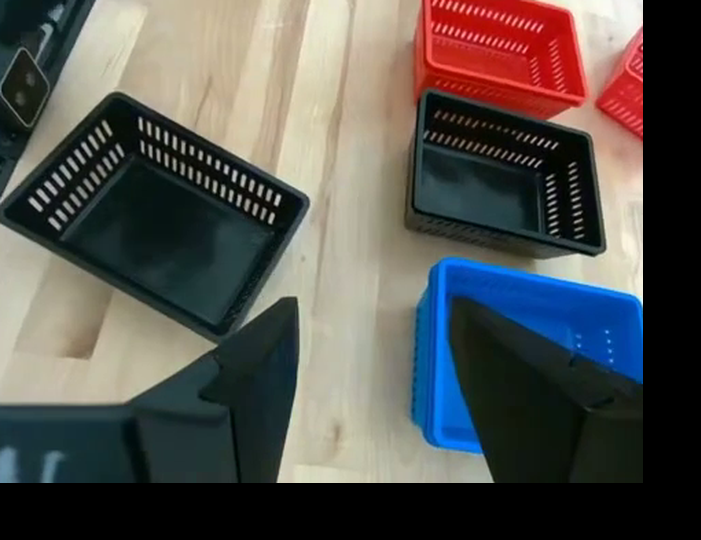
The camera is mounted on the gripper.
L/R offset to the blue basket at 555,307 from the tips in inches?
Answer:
Looks like 6.1 inches to the right.
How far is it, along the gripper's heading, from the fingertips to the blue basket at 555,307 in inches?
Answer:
7.9 inches from the fingertips.
